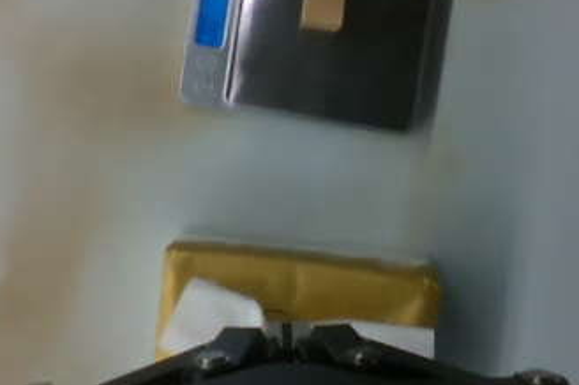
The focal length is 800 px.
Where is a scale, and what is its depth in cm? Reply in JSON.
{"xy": [309, 34], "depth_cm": 40.8}
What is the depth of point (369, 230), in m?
0.425
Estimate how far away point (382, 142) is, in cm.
42.5
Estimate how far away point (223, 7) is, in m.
0.409
